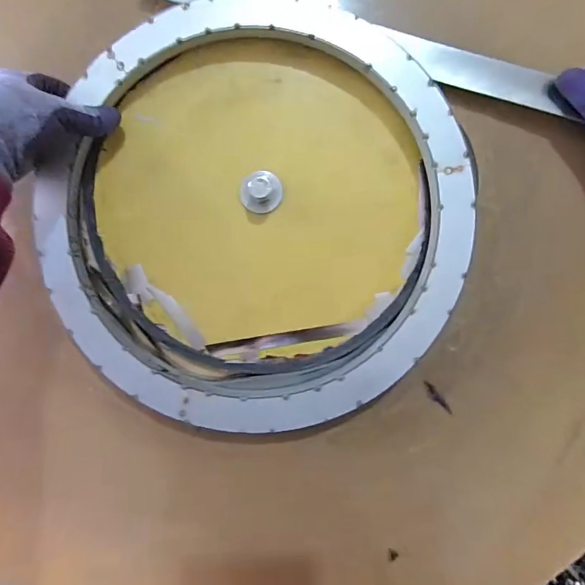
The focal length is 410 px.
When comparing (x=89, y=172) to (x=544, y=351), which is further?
(x=544, y=351)

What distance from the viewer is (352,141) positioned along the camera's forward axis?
1.136 ft

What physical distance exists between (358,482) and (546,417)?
0.571 ft

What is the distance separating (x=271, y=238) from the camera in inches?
14.17

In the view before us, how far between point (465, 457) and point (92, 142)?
425 millimetres

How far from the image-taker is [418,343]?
0.346 metres

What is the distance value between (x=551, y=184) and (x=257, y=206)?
0.261 meters

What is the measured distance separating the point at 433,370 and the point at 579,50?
0.320 metres

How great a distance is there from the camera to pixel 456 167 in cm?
32.5

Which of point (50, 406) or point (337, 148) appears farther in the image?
point (50, 406)

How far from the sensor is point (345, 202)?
35.8 centimetres

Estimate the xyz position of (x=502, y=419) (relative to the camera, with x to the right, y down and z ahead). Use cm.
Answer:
(18.2, 10.7, 39.2)

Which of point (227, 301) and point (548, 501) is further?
point (548, 501)

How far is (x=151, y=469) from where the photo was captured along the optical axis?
405mm

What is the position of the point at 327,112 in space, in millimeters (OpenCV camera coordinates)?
(30, -158, 339)

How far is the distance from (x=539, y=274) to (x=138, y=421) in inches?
15.59

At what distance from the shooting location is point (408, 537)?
395mm

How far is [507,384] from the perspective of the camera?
1.283ft

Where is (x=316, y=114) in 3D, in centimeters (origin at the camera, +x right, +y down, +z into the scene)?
(2.0, -15.7, 33.9)

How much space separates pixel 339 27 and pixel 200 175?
17.0 centimetres

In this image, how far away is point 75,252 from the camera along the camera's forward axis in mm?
334
